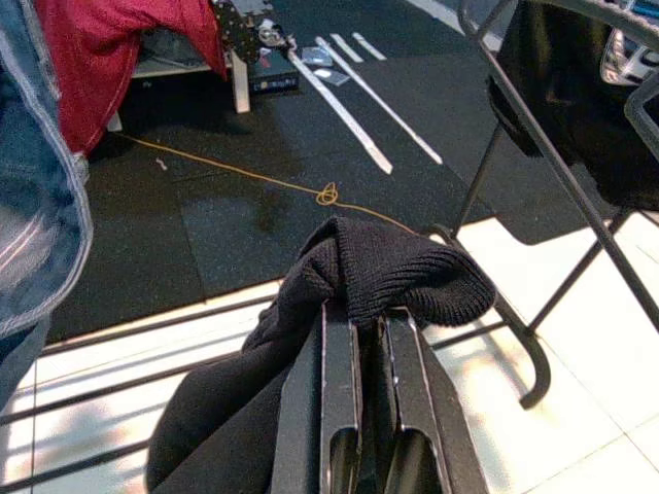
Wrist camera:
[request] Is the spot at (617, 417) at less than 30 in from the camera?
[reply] no
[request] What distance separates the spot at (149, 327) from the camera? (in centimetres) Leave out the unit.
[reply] 91.7
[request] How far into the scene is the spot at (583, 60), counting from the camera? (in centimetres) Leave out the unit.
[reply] 47.7
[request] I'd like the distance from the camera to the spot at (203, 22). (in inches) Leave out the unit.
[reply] 43.5
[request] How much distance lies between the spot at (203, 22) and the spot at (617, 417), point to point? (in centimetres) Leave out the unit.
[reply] 136.7
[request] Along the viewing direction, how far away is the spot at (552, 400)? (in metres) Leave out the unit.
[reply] 0.926
